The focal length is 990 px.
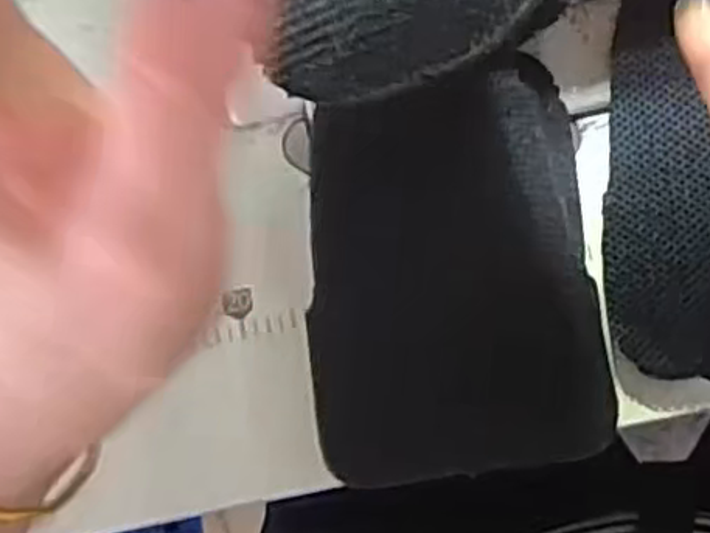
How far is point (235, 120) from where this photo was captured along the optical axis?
392mm

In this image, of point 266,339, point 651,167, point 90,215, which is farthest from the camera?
point 266,339

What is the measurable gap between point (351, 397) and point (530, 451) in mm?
63

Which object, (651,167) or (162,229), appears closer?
(162,229)

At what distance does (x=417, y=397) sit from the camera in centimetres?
33.7

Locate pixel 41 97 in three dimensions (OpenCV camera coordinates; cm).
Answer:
(-5.2, -2.8, 17.4)

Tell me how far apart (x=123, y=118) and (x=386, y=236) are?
184mm

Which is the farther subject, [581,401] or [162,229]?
[581,401]

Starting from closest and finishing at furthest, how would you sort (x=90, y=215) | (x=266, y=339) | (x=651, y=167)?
1. (x=90, y=215)
2. (x=651, y=167)
3. (x=266, y=339)

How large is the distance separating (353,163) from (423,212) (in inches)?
1.13

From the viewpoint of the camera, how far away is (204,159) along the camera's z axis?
0.17 meters

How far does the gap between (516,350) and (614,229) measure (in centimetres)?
5.4

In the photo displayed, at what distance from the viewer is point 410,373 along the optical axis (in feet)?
1.11

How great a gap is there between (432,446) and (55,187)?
0.19 metres

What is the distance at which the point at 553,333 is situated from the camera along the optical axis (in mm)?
334

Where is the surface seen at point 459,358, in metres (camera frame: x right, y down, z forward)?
(0.036, 0.031, 0.336)

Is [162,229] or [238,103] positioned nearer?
[162,229]

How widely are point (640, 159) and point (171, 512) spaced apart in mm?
218

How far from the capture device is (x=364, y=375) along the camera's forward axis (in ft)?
1.12

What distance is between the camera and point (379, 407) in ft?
1.11

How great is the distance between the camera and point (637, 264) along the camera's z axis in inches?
13.01

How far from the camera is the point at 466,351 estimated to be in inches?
13.23

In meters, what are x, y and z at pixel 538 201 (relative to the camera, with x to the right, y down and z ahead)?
(0.063, -0.022, 0.333)
